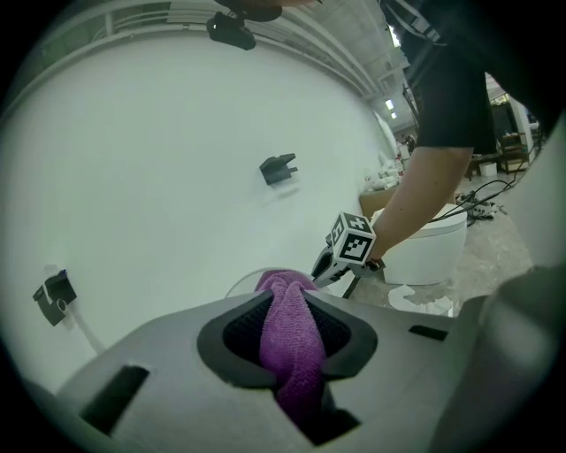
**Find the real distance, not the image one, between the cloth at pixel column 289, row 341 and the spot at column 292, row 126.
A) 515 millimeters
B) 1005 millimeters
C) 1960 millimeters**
B) 1005 millimeters

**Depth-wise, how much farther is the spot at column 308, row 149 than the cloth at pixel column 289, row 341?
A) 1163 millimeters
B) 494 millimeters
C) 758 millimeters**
C) 758 millimeters

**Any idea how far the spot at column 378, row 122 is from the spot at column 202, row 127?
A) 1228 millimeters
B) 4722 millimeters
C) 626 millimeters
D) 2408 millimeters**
B) 4722 millimeters

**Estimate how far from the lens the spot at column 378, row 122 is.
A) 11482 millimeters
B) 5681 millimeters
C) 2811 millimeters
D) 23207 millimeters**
C) 2811 millimeters

